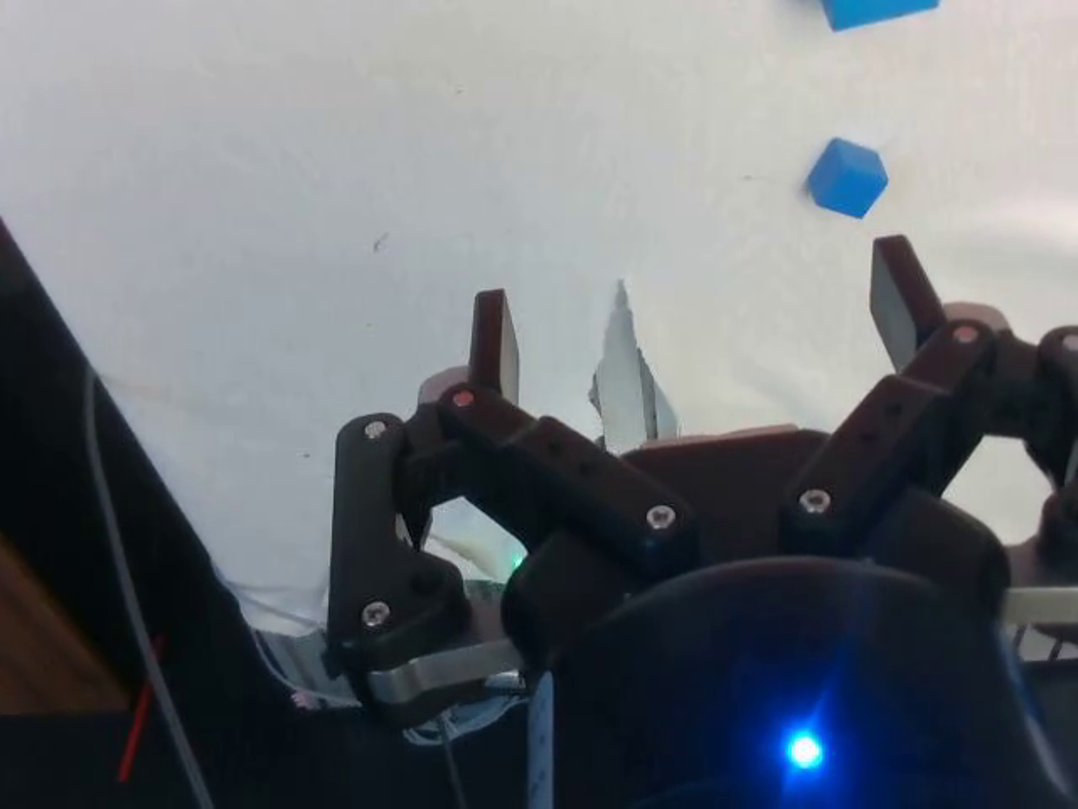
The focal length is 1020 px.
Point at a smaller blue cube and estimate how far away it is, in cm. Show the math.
Position in the image: (848, 181)
Edge pixels: (831, 210), (866, 148)
Size in the image = sqrt((866 - 831)^2 + (210 - 148)^2) = 71 px
Actual size ≈ 3.9 cm
Distance from the camera = focal length * actual size / size in the image = 1020 * 3.9 / 71 = 56.0 cm
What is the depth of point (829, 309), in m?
0.671
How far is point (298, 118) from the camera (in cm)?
57.6
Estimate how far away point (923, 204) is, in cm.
61.4
